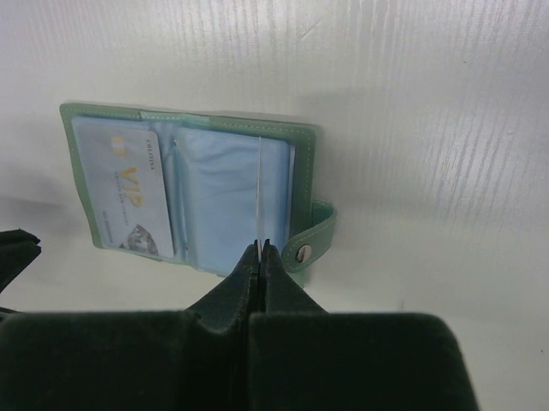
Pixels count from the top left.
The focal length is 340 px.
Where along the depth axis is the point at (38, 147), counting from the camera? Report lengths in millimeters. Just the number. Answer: 226
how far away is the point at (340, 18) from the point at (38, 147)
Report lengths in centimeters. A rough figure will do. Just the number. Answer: 21
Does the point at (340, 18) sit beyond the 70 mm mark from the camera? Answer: yes
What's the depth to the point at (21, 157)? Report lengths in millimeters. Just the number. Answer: 235
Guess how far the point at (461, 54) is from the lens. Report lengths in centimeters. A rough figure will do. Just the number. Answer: 14
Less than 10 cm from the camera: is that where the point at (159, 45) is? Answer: no
